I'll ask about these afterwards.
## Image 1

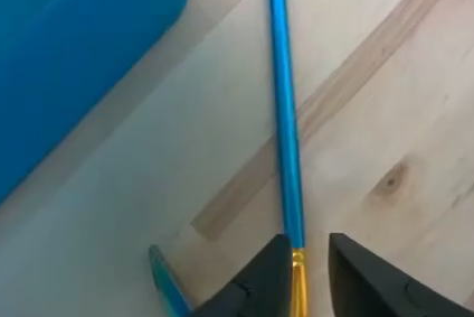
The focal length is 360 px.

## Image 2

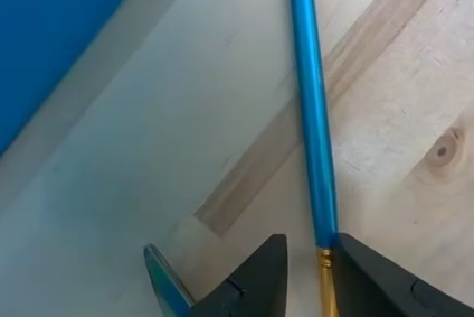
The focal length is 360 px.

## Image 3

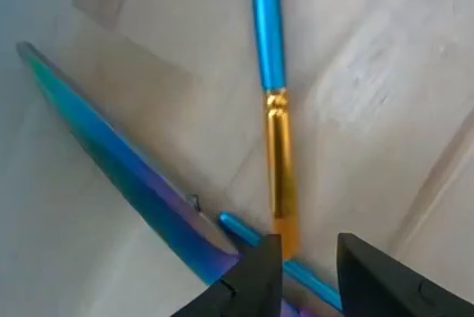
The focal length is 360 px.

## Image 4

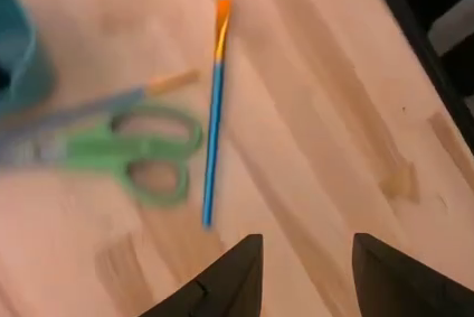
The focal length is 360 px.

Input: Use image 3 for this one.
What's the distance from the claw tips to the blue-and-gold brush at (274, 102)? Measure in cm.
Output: The straight-line distance between the gripper tips and the blue-and-gold brush at (274, 102) is 4.4 centimeters.
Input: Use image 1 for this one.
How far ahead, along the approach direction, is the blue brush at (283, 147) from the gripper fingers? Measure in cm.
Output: Ignoring sideways offset, the blue brush at (283, 147) is ahead of the fingertips along the approach axis by 3.8 centimeters.
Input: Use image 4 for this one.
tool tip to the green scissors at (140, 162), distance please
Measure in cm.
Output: Distance from the claw tips to the green scissors at (140, 162) is estimated at 19.5 centimeters.
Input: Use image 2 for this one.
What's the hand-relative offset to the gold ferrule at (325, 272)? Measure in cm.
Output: Relative to the gripper's fingertips, the gold ferrule at (325, 272) is positioned 0.5 centimeters to the right, 0.9 centimeters down and 0.1 centimeters forward.
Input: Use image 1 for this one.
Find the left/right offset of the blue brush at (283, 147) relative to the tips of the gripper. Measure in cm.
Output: To line the gripper up with the blue brush at (283, 147), it needs to move 0.8 centimeters to the left.
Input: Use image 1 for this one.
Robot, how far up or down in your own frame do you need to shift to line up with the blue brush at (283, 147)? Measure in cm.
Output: To line the gripper up with the blue brush at (283, 147) in its own frame, it must move 2.1 centimeters up.
